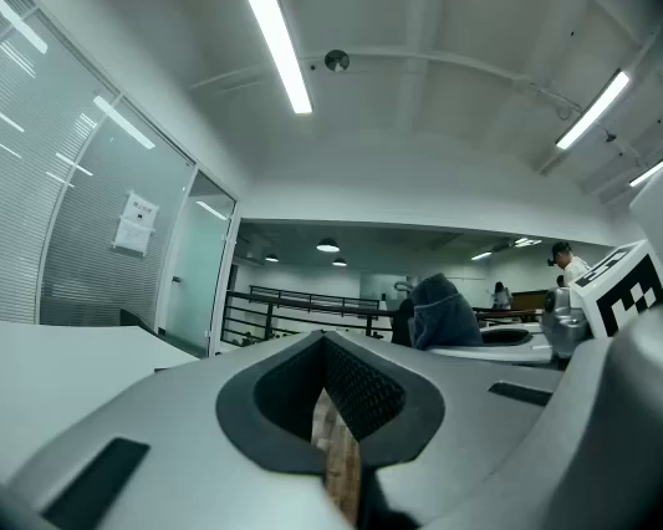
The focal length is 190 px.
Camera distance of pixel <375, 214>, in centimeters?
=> 268.7
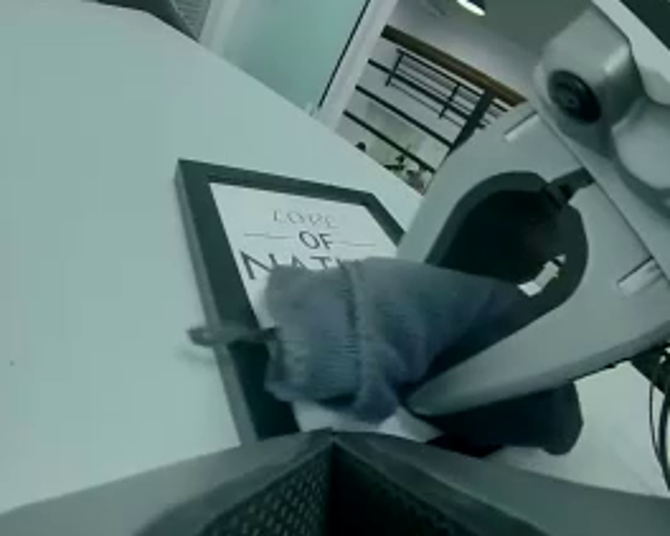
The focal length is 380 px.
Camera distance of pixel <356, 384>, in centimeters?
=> 10.3
